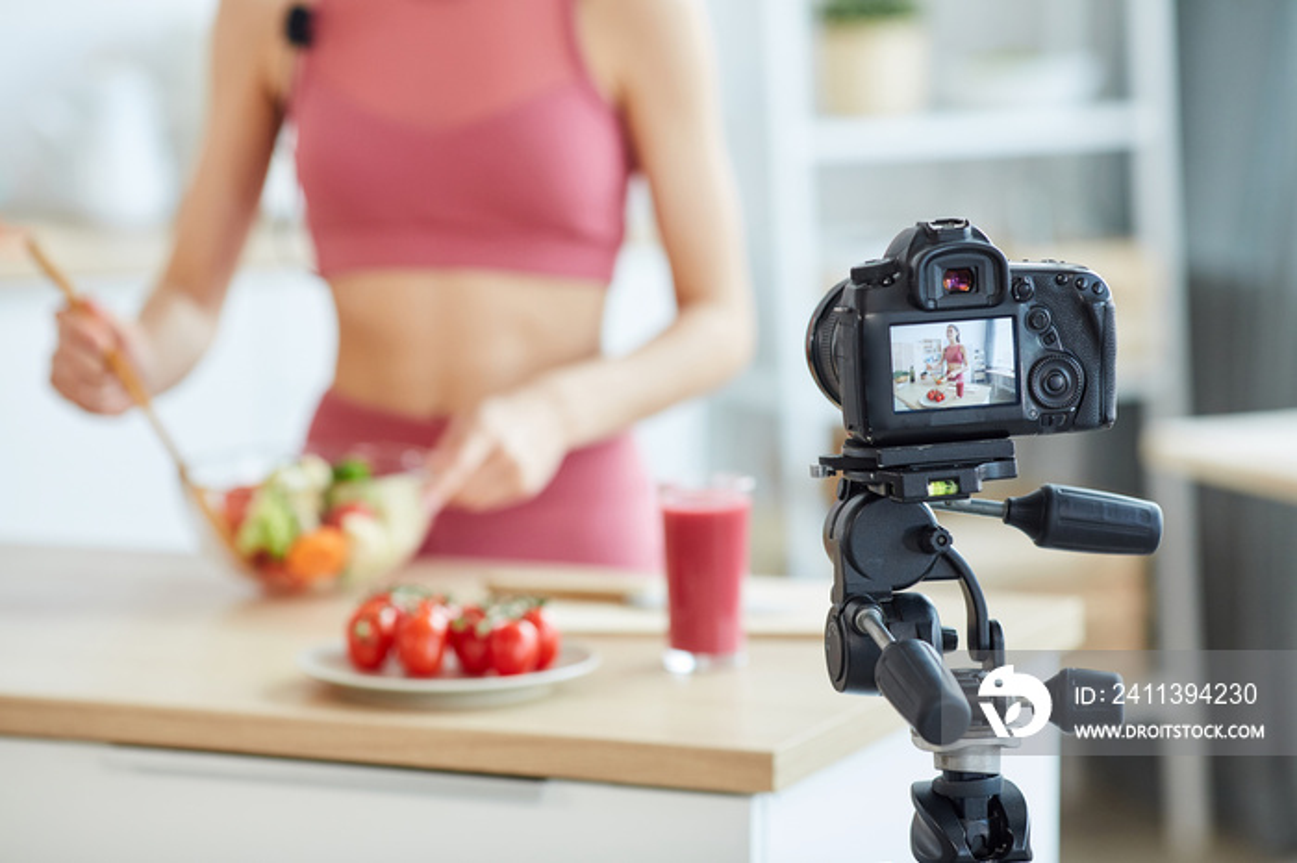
**Question:** Give the depth of the glass salad bowl at 314,515 relative to the camera. In feet, please.
**Answer:** Approximately 6.8 feet.

**Question:** Give the depth of the camera at 966,341 relative to the camera. In feet, please.
**Answer:** Approximately 4.6 feet.

**Question:** Give the depth of the white plate at 441,686 relative to the camera. In feet, please.
**Answer:** Approximately 5.7 feet.

